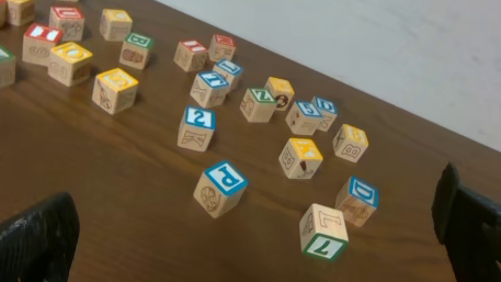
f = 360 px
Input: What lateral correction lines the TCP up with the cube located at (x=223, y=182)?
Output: Left: 1.0 in.
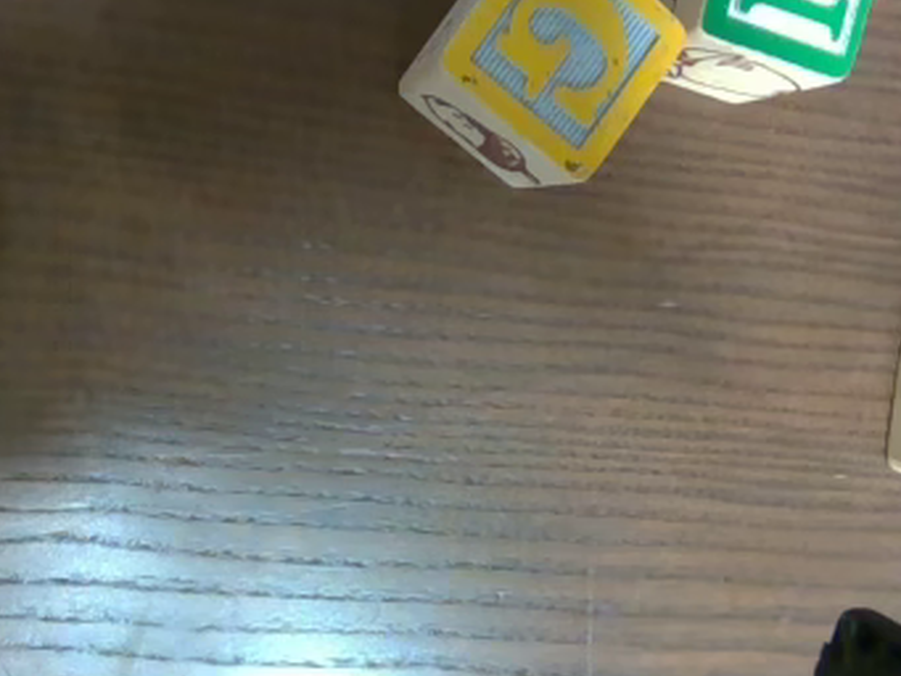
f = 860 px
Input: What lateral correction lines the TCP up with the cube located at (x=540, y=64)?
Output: Right: 0.9 in.
